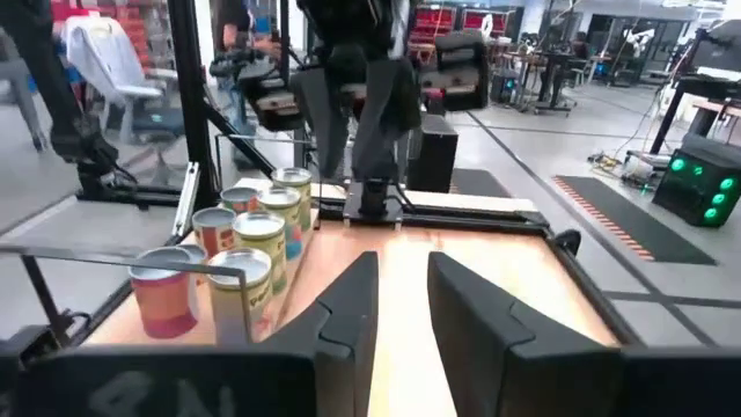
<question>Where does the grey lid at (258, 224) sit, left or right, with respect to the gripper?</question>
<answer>Left.</answer>
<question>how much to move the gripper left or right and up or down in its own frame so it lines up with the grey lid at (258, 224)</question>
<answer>Left 6 inches / down 5 inches.</answer>
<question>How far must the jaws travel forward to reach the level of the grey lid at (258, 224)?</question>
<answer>About 14 inches.</answer>
